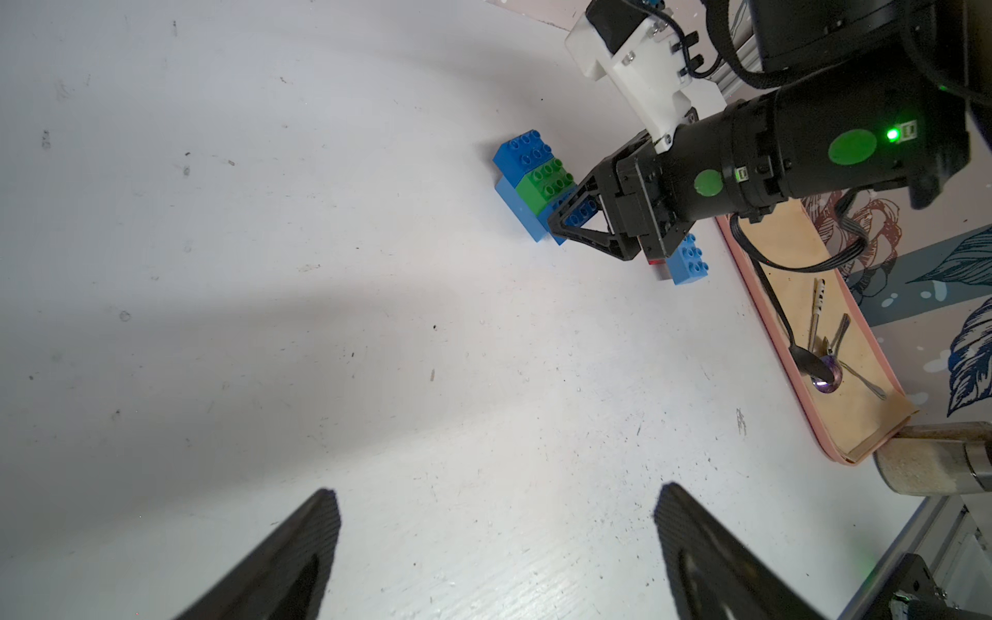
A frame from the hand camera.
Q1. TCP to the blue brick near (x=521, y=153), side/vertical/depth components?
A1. 2.4 cm to the right, 6.0 cm up, 26.4 cm forward

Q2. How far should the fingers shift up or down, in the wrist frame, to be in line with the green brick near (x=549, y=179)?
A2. 4.0 cm up

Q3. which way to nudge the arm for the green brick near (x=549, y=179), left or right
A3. Right

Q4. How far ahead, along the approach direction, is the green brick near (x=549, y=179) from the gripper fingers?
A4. About 25.9 cm

